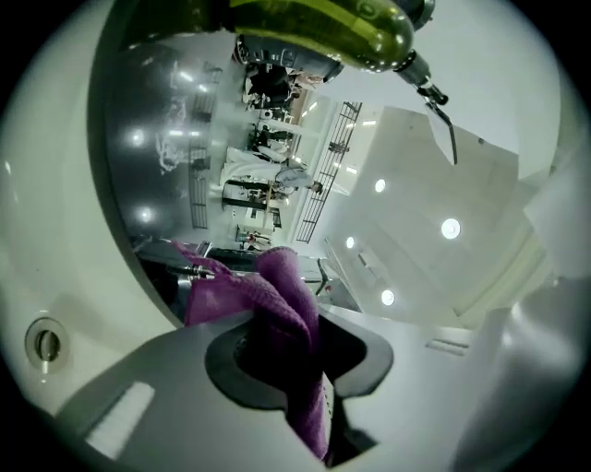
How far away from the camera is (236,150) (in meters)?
1.644

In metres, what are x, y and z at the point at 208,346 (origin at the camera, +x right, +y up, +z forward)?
(-0.038, -0.049, 0.047)

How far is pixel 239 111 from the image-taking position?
1.487 metres

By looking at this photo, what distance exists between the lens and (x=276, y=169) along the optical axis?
178.9cm

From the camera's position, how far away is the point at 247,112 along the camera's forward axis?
177.6 cm

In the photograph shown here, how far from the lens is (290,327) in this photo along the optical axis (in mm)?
74

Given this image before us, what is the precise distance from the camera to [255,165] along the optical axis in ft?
5.683

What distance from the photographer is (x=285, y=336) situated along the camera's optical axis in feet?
0.246

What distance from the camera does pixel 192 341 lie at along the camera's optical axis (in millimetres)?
48

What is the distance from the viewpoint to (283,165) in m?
1.810
